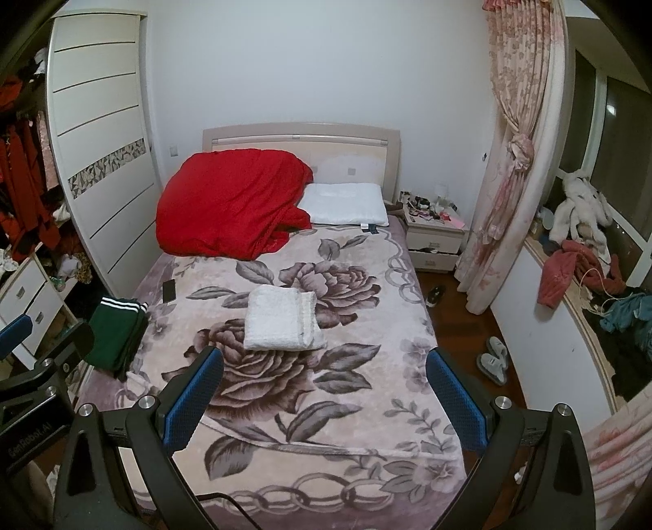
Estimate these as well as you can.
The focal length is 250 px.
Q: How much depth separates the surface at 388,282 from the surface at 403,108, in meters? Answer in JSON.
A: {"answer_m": 0.3}
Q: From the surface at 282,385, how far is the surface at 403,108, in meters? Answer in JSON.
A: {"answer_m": 1.8}
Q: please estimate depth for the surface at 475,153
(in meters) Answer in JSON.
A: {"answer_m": 1.5}
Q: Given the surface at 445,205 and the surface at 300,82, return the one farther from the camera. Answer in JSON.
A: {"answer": "surface at 445,205"}
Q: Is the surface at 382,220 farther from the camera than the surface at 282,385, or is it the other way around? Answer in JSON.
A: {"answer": "surface at 382,220"}
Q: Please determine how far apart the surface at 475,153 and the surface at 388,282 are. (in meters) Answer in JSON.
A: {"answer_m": 1.4}
